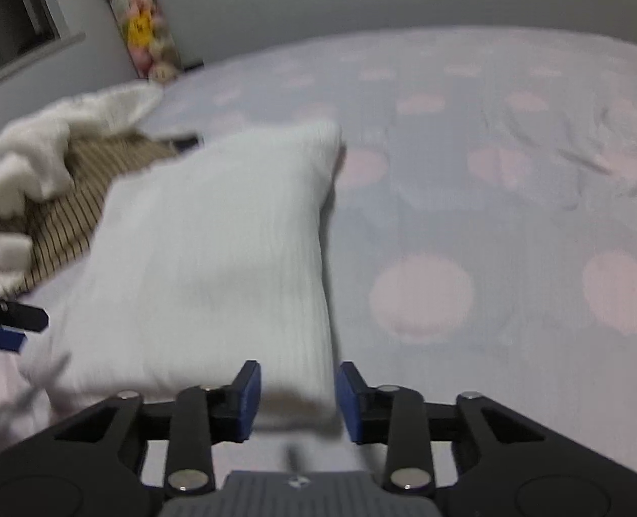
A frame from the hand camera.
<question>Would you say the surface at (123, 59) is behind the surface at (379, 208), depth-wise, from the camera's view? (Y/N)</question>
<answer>Y</answer>
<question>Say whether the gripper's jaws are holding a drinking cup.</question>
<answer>No, they aren't.</answer>
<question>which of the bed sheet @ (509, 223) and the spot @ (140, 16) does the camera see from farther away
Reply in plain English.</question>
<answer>The spot @ (140, 16) sits farther back.</answer>
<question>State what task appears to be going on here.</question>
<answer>Folding laundry on a bed.</answer>
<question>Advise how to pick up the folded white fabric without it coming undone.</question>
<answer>Grip all its layers gently and lift slowly.</answer>
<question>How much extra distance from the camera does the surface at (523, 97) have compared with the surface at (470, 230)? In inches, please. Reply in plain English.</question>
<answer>The surface at (523, 97) is farther by 6.6 inches.</answer>
